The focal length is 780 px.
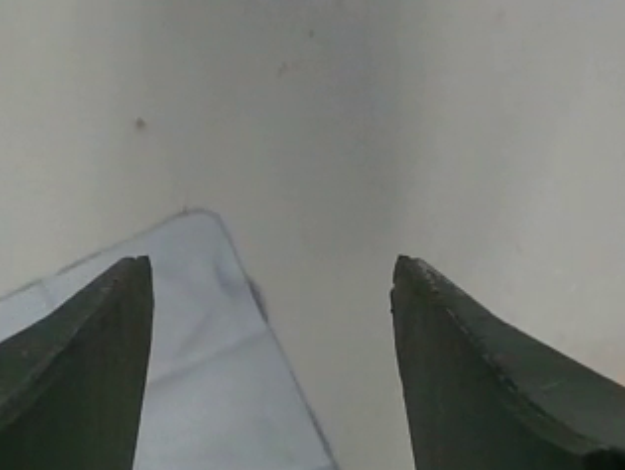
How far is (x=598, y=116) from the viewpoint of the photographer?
26.1cm

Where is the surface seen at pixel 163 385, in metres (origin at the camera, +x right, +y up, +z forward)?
(-0.057, -0.058, 0.301)

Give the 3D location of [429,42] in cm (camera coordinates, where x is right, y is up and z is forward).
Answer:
(4.0, 6.6, 26.4)

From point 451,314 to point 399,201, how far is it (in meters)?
0.166

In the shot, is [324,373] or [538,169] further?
[324,373]

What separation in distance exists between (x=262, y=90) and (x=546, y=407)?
0.211 meters

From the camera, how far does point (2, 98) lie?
0.951 ft

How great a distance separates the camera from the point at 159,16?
0.905 feet

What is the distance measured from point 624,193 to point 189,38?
0.160m

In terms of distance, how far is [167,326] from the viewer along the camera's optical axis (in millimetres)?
296

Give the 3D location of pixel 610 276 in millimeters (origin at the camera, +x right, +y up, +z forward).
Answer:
(101, -14, 270)

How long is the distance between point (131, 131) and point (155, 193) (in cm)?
2.5

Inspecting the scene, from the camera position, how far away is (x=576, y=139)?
263mm

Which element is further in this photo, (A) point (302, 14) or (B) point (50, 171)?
(B) point (50, 171)

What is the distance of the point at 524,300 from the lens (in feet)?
0.903

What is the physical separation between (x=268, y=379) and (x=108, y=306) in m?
0.186

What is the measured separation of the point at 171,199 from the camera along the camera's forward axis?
28.7cm

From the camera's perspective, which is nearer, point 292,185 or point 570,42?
point 570,42

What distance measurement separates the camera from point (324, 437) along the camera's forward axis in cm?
29.5

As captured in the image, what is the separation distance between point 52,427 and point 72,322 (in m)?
0.026

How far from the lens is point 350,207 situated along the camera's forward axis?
27.8 centimetres
